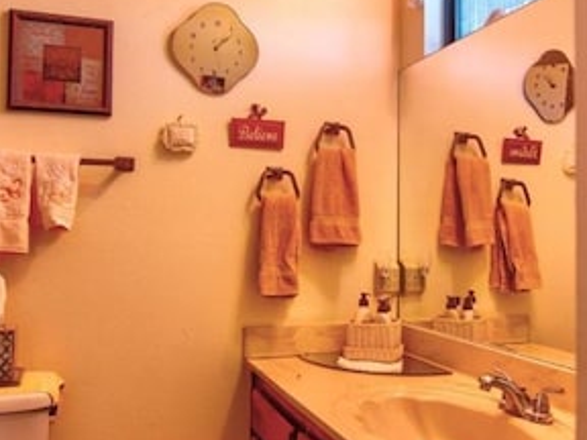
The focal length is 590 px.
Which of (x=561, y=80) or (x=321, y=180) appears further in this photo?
(x=321, y=180)

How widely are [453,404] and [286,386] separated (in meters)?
0.41

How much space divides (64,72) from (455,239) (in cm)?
124

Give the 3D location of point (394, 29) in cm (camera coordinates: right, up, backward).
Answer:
(35, 66, -202)

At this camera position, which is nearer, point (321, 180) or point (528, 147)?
point (528, 147)

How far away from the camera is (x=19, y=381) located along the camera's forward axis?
4.94 feet

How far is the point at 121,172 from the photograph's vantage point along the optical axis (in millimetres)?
1705

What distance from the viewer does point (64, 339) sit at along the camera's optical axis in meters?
1.66

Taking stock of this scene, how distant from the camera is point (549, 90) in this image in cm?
143

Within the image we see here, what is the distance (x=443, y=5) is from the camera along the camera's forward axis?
1.89 m

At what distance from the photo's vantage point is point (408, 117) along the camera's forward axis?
77.8 inches

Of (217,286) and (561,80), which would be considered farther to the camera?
(217,286)

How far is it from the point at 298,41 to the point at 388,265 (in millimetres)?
795

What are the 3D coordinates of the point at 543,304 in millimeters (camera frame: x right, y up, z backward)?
(623, -211, -1489)

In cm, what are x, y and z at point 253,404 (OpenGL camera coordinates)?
(-12, -56, -179)

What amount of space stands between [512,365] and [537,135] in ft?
1.90

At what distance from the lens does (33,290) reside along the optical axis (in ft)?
5.34

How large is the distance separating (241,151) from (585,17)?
143 cm

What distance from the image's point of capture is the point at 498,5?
1.66 metres

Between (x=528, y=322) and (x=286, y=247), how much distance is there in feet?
2.35

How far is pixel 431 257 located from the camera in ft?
6.17
